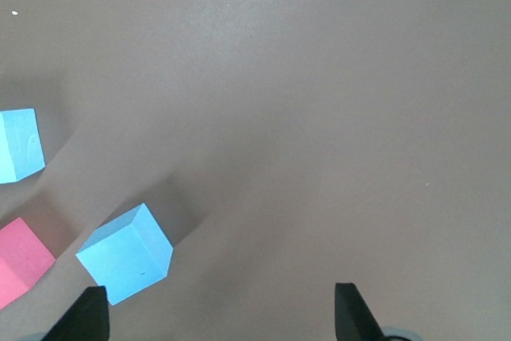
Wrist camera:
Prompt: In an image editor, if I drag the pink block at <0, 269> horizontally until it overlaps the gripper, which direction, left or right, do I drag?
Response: Right

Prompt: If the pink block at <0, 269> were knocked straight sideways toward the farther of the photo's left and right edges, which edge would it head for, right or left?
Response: Right

